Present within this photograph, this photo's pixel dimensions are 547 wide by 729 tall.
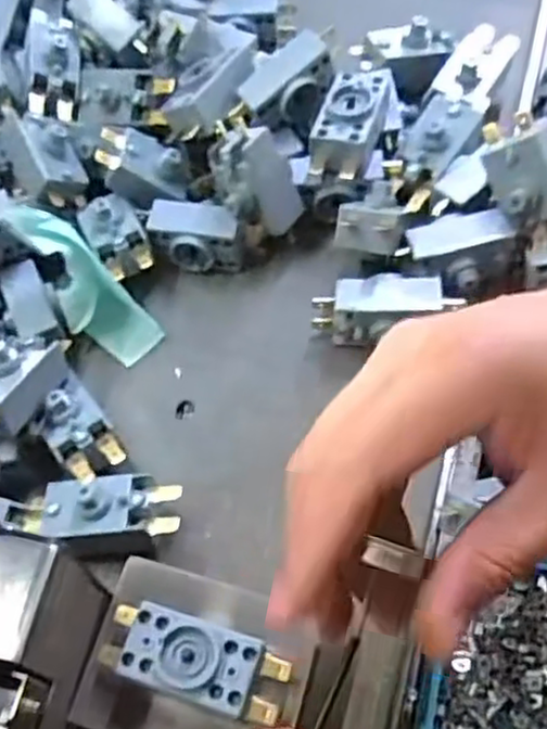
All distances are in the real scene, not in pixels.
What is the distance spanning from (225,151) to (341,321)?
0.097 m

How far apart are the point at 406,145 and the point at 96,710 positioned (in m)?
0.298

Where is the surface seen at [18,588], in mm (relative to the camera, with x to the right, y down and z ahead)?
(-83, 73, 228)

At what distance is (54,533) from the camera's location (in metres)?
0.296

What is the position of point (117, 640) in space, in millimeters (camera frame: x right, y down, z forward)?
(-57, 101, 260)

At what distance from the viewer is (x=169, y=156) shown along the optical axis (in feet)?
1.275

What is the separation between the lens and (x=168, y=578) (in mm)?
284

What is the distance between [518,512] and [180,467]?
0.176m

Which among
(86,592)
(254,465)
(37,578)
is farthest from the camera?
(254,465)

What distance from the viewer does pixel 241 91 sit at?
39.3cm

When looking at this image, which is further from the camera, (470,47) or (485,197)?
(470,47)

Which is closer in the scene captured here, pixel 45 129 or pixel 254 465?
pixel 254 465

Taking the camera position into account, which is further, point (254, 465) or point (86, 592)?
point (254, 465)

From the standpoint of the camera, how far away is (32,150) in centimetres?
38.6

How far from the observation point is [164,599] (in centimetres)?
28.0

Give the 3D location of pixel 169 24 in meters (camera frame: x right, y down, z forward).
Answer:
(-0.054, -0.169, 0.392)

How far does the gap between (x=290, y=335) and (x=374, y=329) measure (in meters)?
0.043

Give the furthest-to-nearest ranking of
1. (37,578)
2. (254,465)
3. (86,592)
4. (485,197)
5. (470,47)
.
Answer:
(470,47) > (485,197) > (254,465) > (86,592) > (37,578)

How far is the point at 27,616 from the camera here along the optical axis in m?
0.223

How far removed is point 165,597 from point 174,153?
0.737ft

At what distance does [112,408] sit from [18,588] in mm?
136

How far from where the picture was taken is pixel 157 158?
0.387m

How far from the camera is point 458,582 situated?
190 millimetres
